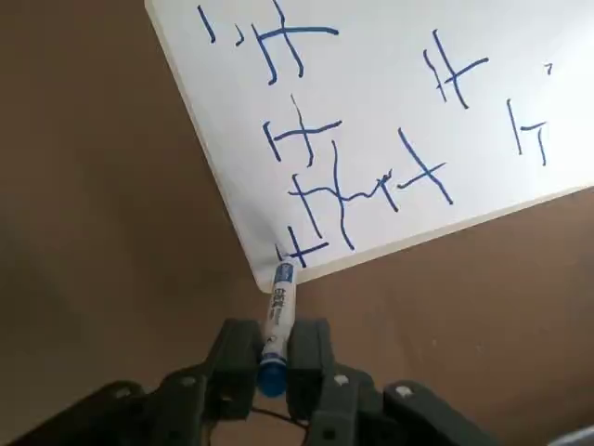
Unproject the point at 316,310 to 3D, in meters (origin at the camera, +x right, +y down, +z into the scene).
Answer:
(0.014, 0.068, 0.291)

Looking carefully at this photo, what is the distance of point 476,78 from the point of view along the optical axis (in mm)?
247

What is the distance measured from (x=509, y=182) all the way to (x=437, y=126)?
71 millimetres

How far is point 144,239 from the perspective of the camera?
0.887 feet

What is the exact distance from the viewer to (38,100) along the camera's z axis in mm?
242

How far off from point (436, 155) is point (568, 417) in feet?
0.91

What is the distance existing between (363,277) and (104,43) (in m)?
0.25

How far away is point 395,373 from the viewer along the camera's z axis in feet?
1.01

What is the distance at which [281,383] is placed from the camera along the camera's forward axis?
4.78 inches

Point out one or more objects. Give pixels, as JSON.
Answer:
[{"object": "blue pen", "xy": [276, 316]}]

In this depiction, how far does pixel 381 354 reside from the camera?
304mm

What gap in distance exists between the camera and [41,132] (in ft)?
0.81

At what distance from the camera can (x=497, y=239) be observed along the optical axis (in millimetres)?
280

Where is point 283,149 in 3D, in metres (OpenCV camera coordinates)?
(-0.012, -0.055, 0.256)

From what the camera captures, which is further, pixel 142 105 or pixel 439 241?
pixel 439 241

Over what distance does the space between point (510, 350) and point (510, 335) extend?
0.01m

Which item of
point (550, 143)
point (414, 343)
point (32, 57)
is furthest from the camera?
point (414, 343)

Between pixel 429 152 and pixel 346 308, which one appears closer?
pixel 429 152
